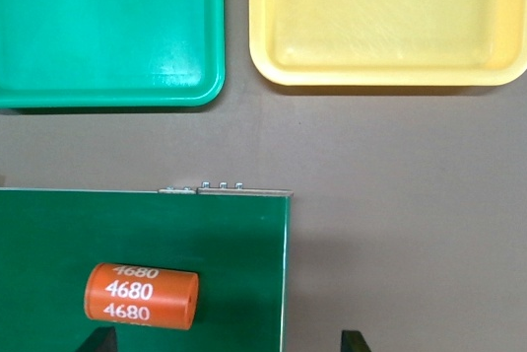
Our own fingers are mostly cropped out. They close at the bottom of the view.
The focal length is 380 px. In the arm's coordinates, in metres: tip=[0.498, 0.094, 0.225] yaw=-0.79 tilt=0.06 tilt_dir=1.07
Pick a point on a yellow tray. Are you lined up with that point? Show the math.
Yellow tray: pixel (521, 62)
Going straight down, the gripper lands at: (246, 260)
Offset right in the image: about 0.256 m
Offset up in the image: about 0.174 m
Image right, in the arm's axes = (cos(yaw), sin(yaw)) = (cos(-0.79), sin(-0.79)) = (0.704, -0.710)
Image up, in the arm's axes = (-sin(yaw), cos(yaw)) = (0.710, 0.704)
Move = offset right * image right + offset up * image up = 0.256 * (0.704, -0.710) + 0.174 * (0.710, 0.704) = (0.304, -0.059) m
New position = tip + move = (0.498, 0.094) + (0.304, -0.059) = (0.802, 0.035) m
Distance to move = sqrt(0.304^2 + (-0.059)^2) = 0.310 m
Lined up (within 0.02 m)? 0.310 >= 0.02, so no
